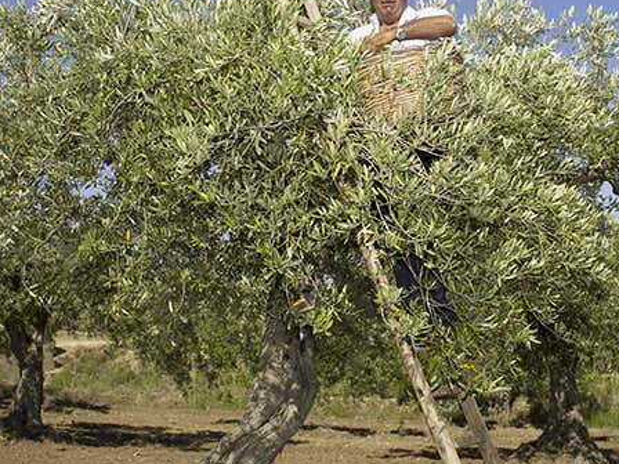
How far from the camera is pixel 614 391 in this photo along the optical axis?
39.2 metres

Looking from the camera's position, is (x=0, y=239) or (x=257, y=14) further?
(x=0, y=239)

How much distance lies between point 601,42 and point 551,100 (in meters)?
7.73

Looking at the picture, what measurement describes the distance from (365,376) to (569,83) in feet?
57.7

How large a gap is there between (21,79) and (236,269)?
934cm

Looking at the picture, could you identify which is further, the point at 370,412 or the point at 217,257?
the point at 370,412

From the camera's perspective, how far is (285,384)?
1203cm

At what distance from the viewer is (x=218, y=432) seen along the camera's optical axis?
3364cm

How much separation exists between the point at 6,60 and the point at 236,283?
9638mm

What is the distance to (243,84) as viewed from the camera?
28.9ft

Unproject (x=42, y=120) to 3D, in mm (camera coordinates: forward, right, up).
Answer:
(11281, -3634, 1526)

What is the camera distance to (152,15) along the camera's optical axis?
9914 mm

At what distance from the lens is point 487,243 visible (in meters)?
9.36

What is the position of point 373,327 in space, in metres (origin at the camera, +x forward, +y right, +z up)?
(16.33, 1.31, -1.94)

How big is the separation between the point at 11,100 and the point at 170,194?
24.0 ft

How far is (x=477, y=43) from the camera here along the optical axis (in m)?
14.5

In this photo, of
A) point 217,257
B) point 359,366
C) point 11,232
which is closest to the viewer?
point 217,257

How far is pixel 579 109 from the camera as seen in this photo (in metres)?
10.7

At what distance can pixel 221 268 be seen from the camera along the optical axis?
10.8m

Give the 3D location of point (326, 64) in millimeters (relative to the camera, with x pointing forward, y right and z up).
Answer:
(8636, 187, 1810)

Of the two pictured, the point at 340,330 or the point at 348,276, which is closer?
the point at 348,276

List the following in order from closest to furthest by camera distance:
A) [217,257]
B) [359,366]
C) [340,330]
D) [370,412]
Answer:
[217,257]
[340,330]
[359,366]
[370,412]

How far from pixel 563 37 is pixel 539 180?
784 cm
